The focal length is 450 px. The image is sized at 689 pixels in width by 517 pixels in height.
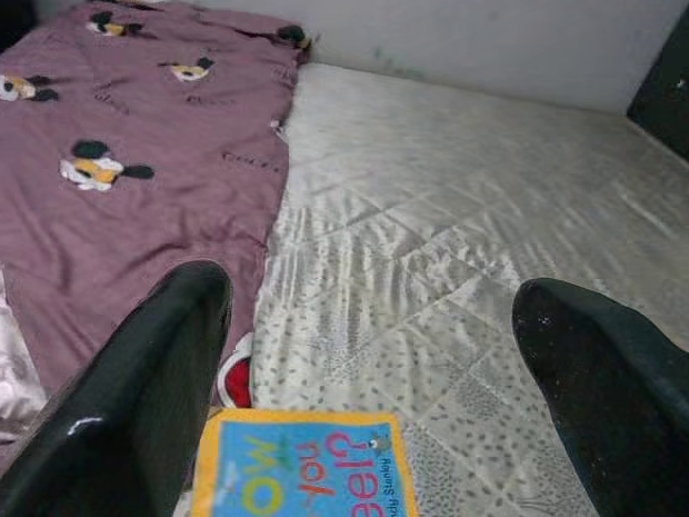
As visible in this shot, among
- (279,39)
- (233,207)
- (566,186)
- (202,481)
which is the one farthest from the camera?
(279,39)

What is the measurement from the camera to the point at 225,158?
749 mm

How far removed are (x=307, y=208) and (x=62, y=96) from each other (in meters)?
0.53

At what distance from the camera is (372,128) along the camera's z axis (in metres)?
1.02

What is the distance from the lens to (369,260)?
644 millimetres

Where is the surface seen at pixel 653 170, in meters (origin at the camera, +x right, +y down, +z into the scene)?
(0.792, -0.225, 1.139)

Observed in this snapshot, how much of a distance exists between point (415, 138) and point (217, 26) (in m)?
0.63

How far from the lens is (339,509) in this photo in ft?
1.21

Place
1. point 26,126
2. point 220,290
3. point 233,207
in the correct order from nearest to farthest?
point 220,290
point 233,207
point 26,126

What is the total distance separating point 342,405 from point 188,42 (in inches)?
40.60

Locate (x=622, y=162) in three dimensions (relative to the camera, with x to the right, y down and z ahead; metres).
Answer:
(0.714, -0.245, 1.142)

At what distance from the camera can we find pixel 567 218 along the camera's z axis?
33.65 inches

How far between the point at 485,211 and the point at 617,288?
24.6 cm

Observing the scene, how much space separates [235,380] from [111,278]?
19.0 cm

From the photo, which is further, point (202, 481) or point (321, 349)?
point (321, 349)

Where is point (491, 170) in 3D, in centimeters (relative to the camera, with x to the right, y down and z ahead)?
(31.6, -18.9, 96.1)

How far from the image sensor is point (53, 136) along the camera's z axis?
717 mm

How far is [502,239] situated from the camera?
75.4 centimetres

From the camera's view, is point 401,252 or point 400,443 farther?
point 401,252

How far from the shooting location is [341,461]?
1.313 feet

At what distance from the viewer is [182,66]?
101.3 cm

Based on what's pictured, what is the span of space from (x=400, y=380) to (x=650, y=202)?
2.738 feet

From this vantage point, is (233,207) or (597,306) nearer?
(597,306)
